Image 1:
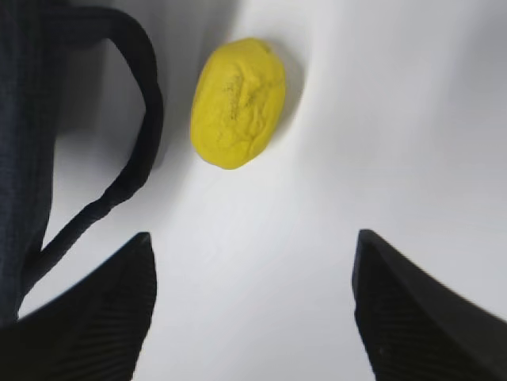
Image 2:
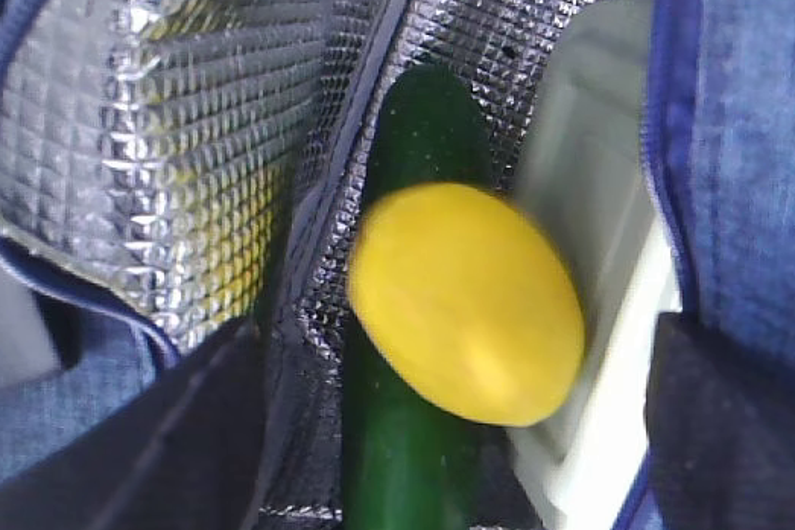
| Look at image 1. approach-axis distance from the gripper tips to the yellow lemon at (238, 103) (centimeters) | 8.3 |
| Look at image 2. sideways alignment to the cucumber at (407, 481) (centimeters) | 1.0 left |
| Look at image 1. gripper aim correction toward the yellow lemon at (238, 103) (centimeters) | 0.5 left / 2.8 up |
